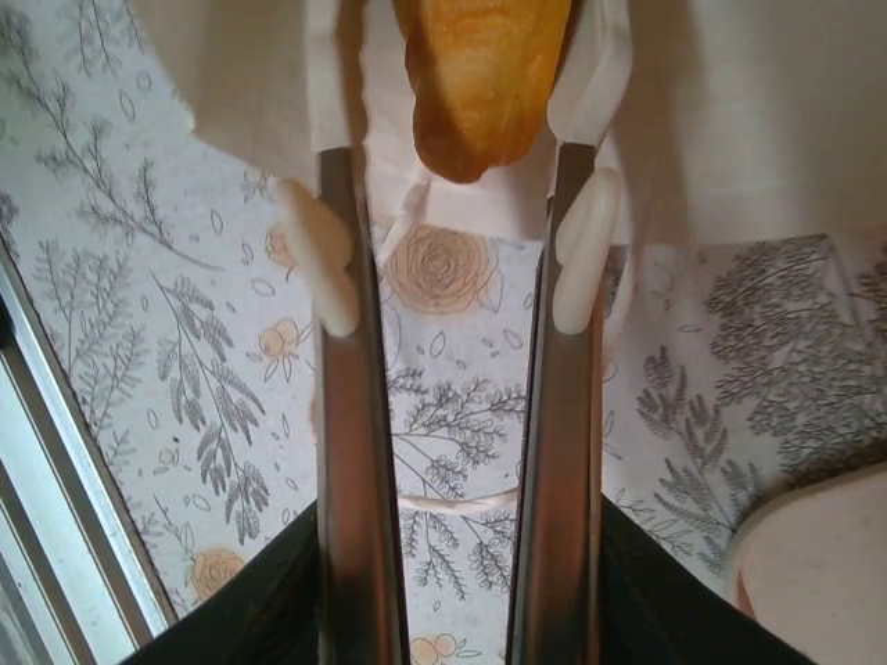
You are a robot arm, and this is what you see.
In the picture, is moving to the floral cloth near (746, 387) from the centre a move away from or towards the left edge?
1. away from
2. towards
1. away from

Suppose the robot wants the floral cloth near (746, 387) to leave its view as fast as possible. Should it rotate the camera left or right?
1. left
2. right
1. left

